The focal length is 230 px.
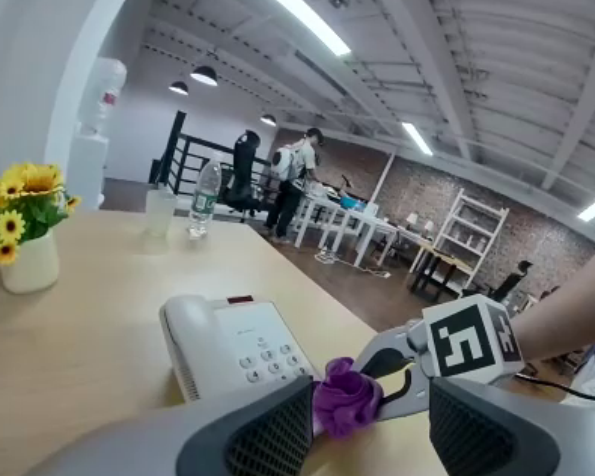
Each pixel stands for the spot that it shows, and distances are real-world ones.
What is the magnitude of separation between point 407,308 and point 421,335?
281.4cm

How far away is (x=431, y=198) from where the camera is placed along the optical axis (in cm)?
427.5

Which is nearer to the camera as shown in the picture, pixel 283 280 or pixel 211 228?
pixel 283 280

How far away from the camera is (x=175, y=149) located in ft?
12.210

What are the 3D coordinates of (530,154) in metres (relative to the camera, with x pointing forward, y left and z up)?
(2.406, -3.603, 1.594)

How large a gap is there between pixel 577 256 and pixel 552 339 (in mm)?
5210

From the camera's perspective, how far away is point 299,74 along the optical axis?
407.3 cm

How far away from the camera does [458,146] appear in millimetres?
3780

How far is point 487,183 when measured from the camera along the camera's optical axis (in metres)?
3.541

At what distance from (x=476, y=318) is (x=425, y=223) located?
15.886 ft

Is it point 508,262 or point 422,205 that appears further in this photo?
point 422,205

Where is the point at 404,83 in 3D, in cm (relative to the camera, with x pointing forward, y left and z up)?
(298.8, -146.5, 246.8)

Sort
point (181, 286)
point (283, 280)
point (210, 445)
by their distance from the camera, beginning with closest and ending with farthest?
point (210, 445)
point (181, 286)
point (283, 280)

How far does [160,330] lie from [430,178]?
524.2cm

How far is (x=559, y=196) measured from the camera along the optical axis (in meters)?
2.467

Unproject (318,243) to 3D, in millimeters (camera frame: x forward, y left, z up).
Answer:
(4008, -361, -88)

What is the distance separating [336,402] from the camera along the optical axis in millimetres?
202

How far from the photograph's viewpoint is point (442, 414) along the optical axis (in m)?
0.058

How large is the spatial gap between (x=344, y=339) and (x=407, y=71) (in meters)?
3.704

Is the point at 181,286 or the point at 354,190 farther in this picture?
the point at 354,190

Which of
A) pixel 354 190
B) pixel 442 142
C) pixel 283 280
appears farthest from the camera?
pixel 354 190

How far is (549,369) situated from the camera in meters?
1.628

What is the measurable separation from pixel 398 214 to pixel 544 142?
10.298 ft
